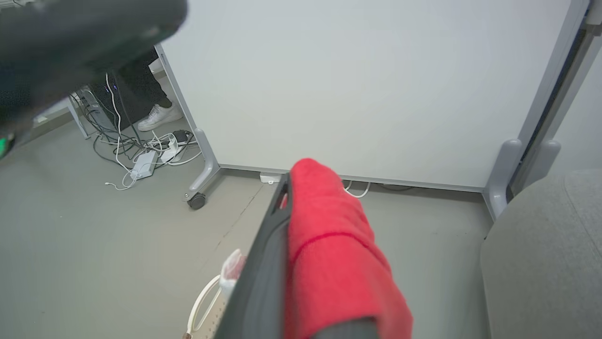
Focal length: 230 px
Does the gap between the lens and point (230,197) exceed 50 cm?

yes

Does the gap between the lens and point (253,175) exceed 40 cm?

yes

Does the gap between the lens and point (198,223) exceed 30 cm?

yes

Does the gap between the lens and point (136,241) exceed 100 cm?

no

